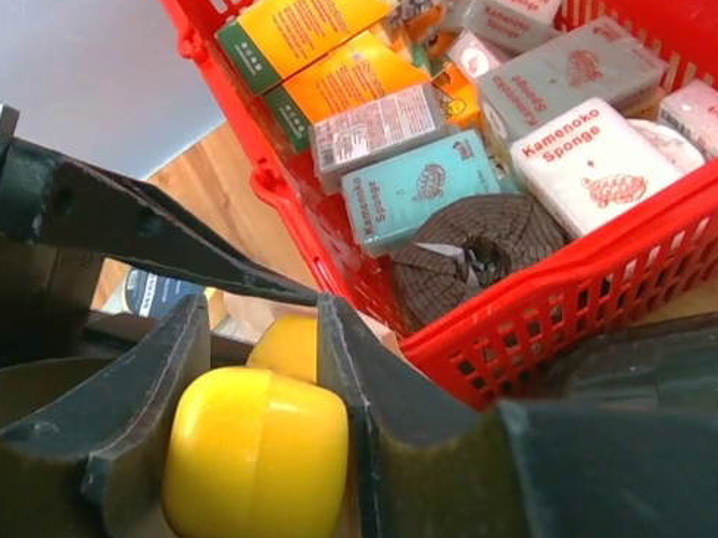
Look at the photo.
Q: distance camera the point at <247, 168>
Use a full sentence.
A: The point at <247, 168> sits 0.711m from the camera.
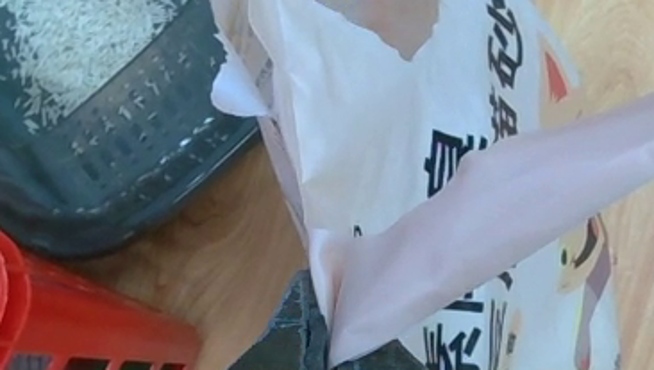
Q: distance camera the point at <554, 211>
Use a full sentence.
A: The point at <554, 211> sits 0.117m from the camera.
